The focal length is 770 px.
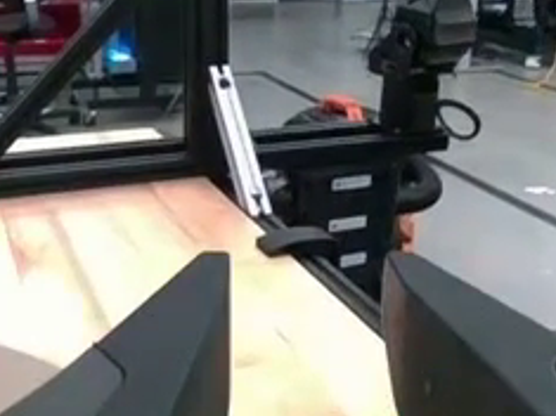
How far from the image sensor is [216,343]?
8.5 cm

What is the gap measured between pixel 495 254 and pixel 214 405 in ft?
8.763

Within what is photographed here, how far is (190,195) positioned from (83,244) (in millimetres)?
135

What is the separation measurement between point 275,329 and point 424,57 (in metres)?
0.425

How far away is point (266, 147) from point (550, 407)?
0.697m

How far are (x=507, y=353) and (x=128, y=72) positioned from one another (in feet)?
12.257

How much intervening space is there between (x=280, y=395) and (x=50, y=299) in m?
0.177

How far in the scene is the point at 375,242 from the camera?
833 millimetres

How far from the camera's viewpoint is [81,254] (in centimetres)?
56.8

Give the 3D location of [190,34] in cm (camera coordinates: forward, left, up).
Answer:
(69.0, 8.1, 16.0)

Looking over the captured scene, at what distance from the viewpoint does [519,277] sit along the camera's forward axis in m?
2.500

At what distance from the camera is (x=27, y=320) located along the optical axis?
1.550 ft

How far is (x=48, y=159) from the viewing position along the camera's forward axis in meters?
0.708

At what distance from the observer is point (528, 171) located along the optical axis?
11.517 feet

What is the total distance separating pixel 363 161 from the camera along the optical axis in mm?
802

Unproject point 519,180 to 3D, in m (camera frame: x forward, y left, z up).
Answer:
(3.364, -1.038, 0.123)

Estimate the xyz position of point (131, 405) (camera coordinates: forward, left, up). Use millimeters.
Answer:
(64, 12, -16)

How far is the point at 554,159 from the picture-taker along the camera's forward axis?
144.75 inches
